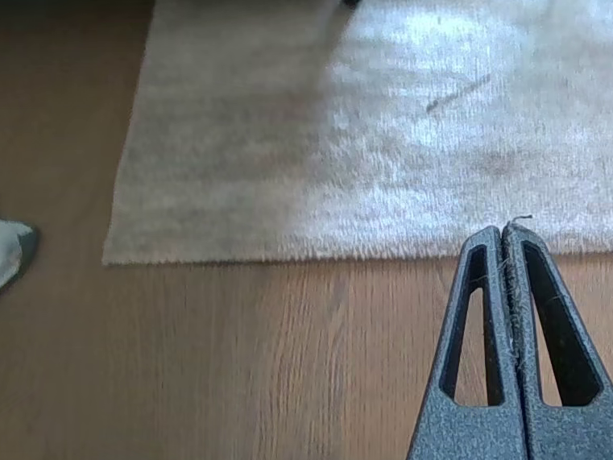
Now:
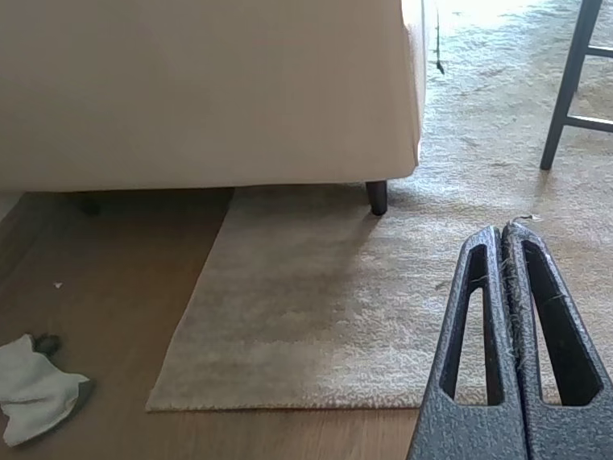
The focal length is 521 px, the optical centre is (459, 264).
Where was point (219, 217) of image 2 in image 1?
[146, 9]
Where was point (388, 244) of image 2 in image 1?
[366, 48]
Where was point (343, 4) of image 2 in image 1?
out of view
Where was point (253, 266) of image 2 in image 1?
[199, 81]
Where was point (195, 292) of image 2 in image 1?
[133, 117]
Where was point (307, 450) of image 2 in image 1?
[290, 307]
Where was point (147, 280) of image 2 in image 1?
[72, 101]
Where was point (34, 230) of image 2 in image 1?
out of view
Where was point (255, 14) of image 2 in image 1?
out of view
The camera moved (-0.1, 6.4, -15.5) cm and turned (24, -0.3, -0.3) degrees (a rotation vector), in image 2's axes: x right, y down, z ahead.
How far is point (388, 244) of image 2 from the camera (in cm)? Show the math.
Same point in image 1: (366, 48)
Lens distortion: small
Corrected for the turn = (366, 48) rotated by (-24, 0.3, 0.3) degrees = (376, 277)
Disparity in y = 277 − 244 = 33 px
Pixels from centre = 277 − 264 = 13 px
Depth = (focal length × move down − pixels from centre × move ahead) / disparity = (521 × 6.4 − 13 × (-15.5)) / 33 = (3334.4 − (-201.5)) / 33 = 3535.9 / 33 = 107.1 cm
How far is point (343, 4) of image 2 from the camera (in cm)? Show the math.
Same point in image 1: out of view, so can't triangulate
Depth by eye ≈ 73.6 cm
